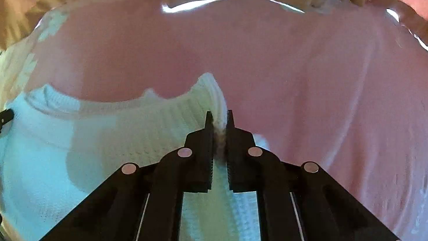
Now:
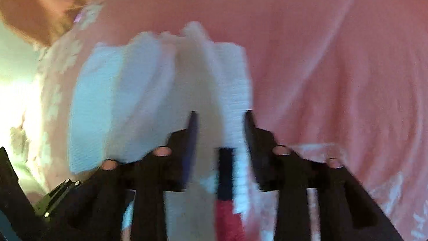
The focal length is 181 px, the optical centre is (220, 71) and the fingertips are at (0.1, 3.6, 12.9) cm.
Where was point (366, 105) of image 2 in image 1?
[374, 181]
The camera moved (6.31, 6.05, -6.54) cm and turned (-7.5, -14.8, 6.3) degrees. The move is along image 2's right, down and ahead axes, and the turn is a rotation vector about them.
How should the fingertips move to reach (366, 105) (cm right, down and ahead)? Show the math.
In image 1: (374, 181)
Lens distortion: too large to triangulate
Depth ≈ 15.3 cm
Right of the camera ≈ 16.6 cm
Down from the camera ≈ 3.8 cm
Offset = (right, down, depth) - fingertips = (16.6, 3.8, 15.3) - (0.1, 3.6, 12.9) = (16.5, 0.2, 2.4) cm
Is that point where the fingertips would close? no
